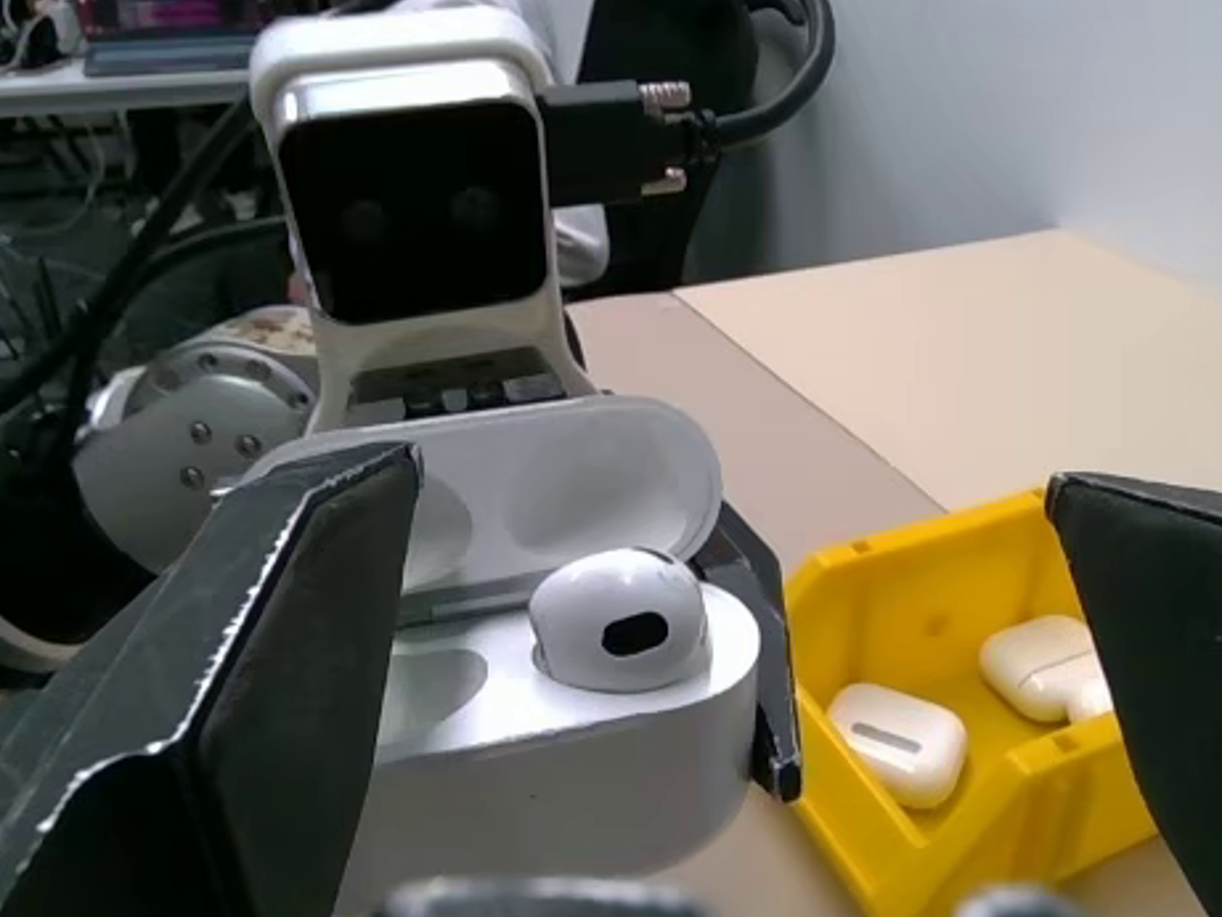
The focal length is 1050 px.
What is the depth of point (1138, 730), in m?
0.09
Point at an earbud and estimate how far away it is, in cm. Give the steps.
Position in the image: (621, 616)
Edge pixels: (535, 633), (703, 611)
Apparent size = sqrt((703 - 535)^2 + (633 - 611)^2) = 169 px
True size: about 1.9 cm
Distance from the camera = focal length * true size / apparent size = 1050 * 1.9 / 169 = 11.8 cm
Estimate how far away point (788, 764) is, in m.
0.13
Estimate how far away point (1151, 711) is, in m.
0.08
